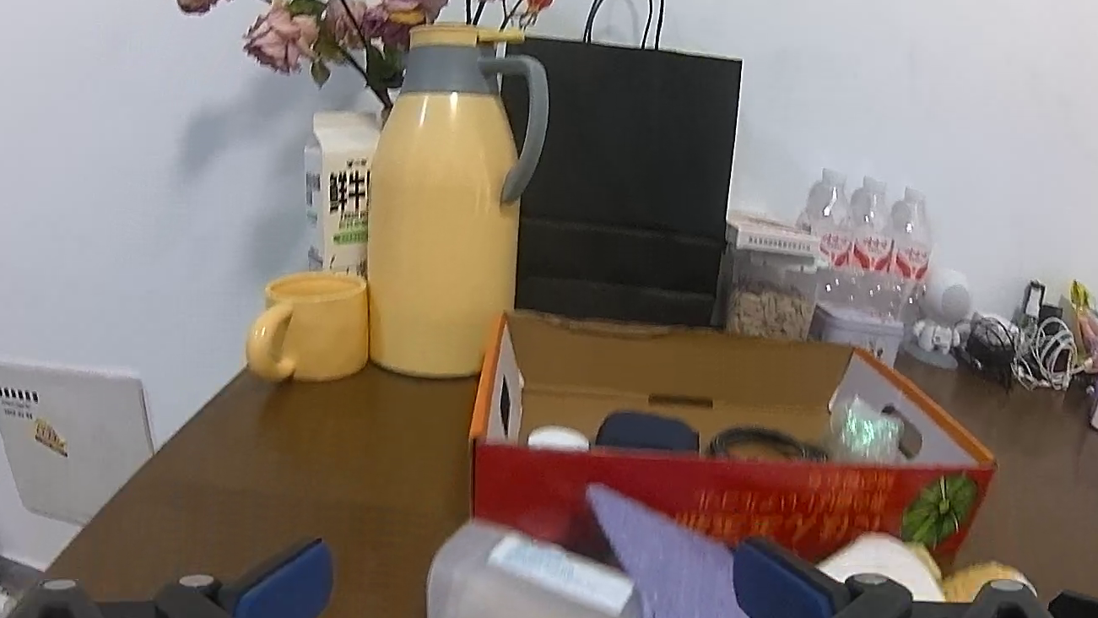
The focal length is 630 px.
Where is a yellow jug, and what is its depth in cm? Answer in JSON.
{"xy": [451, 179], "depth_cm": 50.4}
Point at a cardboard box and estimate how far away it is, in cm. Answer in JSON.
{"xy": [549, 369], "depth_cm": 54.3}
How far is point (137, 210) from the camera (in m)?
0.78
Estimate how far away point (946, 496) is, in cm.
32.7
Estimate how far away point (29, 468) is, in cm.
95.5
